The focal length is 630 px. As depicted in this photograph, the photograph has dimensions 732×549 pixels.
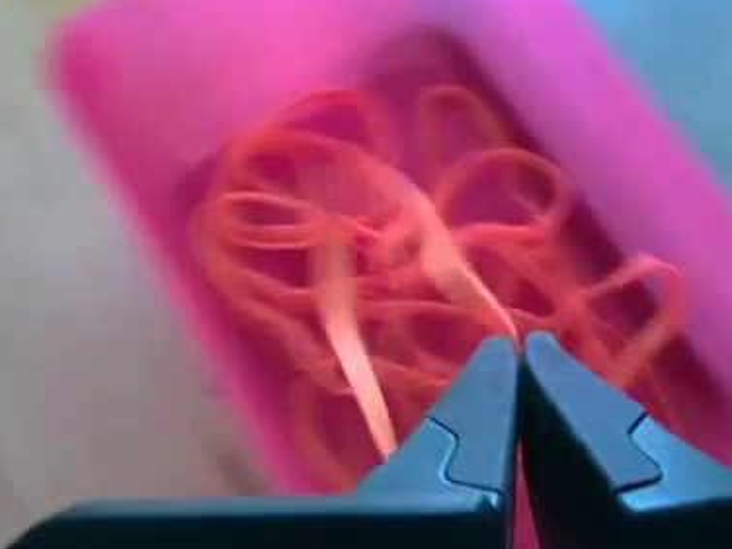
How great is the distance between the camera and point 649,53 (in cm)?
128.3

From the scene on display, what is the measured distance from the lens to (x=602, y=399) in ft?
0.249

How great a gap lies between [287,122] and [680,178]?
0.402ft

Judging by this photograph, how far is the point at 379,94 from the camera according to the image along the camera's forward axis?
0.728 feet

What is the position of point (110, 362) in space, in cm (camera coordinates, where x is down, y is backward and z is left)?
(2.5, -19.8, 7.3)

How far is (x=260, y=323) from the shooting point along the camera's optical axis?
190mm

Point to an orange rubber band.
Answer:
(455, 299)

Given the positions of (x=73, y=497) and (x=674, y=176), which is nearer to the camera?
(x=674, y=176)

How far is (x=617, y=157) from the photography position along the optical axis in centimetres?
17.6

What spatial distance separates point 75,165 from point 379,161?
9.7cm

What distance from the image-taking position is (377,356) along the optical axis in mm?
183

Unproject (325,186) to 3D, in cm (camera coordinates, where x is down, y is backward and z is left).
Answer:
(-2.8, -20.4, 1.2)

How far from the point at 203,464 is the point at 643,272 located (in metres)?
0.137

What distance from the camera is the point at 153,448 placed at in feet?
0.625

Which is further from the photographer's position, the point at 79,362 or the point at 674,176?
the point at 79,362

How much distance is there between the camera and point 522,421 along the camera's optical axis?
8.5 cm

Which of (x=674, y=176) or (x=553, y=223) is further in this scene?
(x=553, y=223)

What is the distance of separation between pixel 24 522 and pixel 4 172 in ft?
0.342
